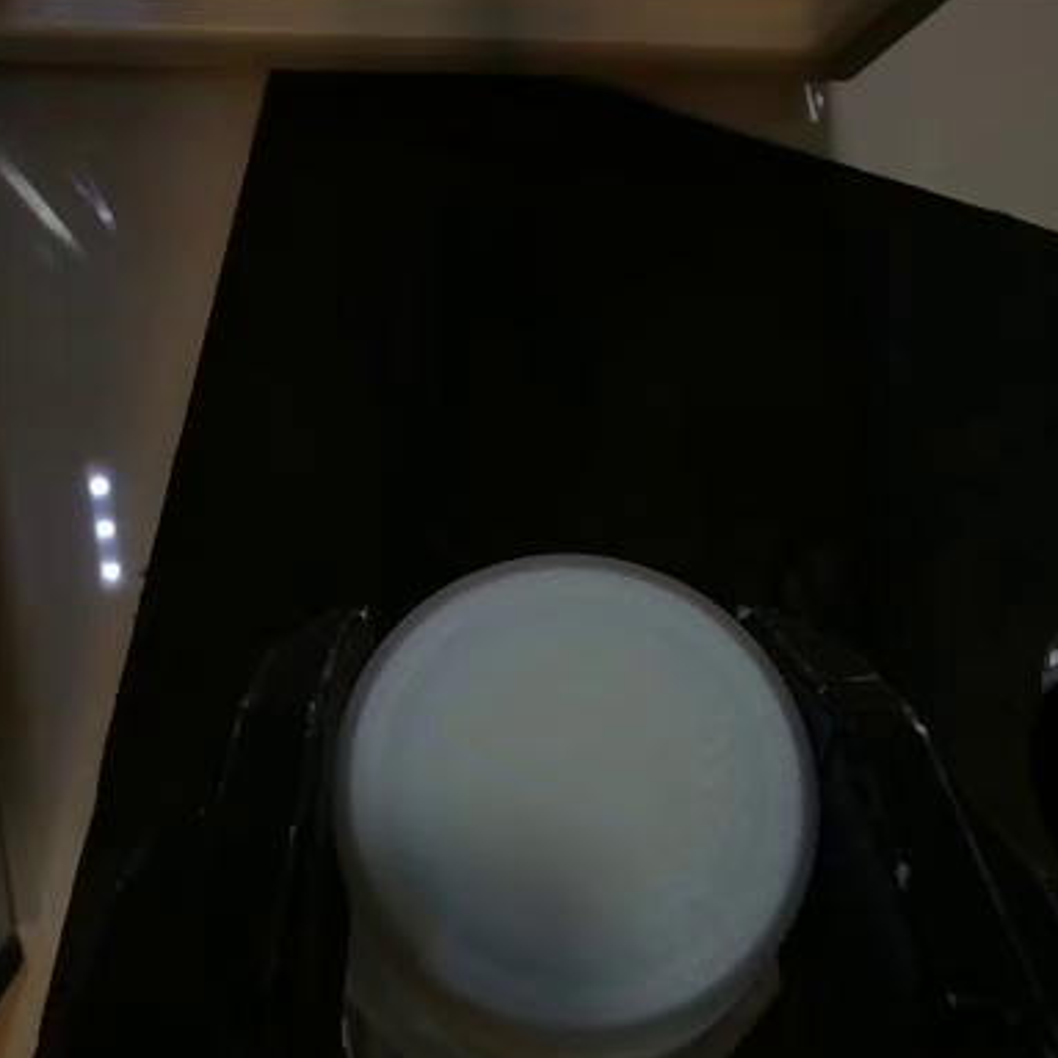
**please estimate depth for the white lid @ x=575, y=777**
8 centimetres.

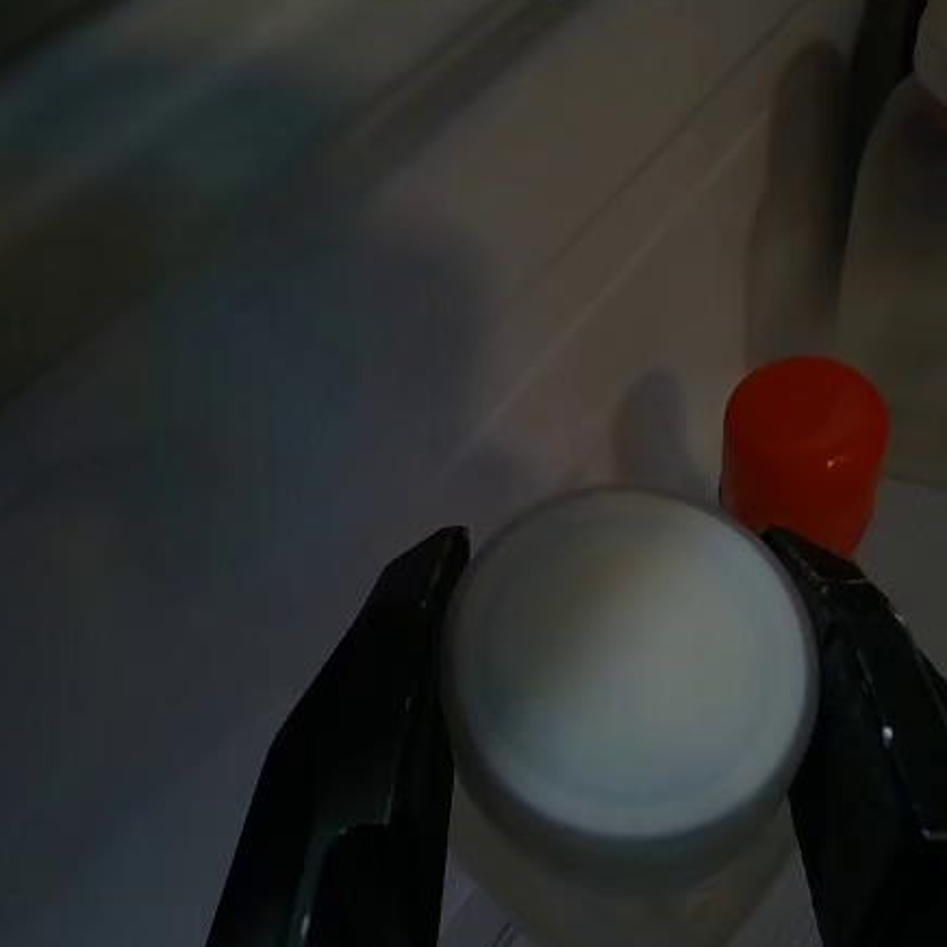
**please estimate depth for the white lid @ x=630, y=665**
8 centimetres.

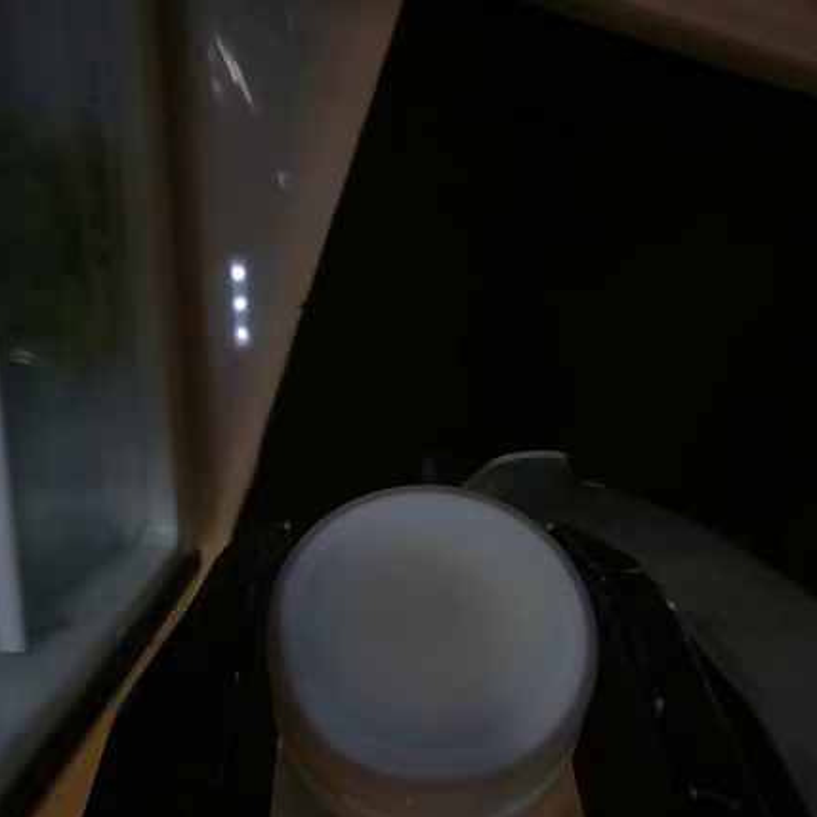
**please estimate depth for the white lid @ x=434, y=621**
8 centimetres.

